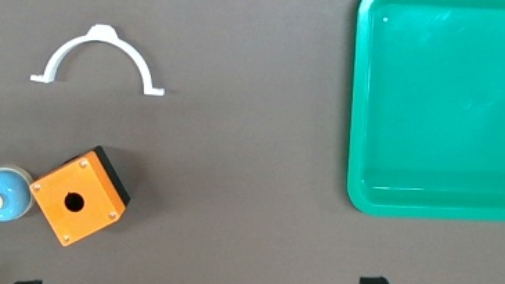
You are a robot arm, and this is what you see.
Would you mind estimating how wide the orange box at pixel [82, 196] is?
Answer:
Around 8.6 cm, I'd say.
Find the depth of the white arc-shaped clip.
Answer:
The camera is 60.3 cm from the white arc-shaped clip.
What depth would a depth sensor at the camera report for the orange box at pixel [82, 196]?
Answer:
That's 57.3 cm.
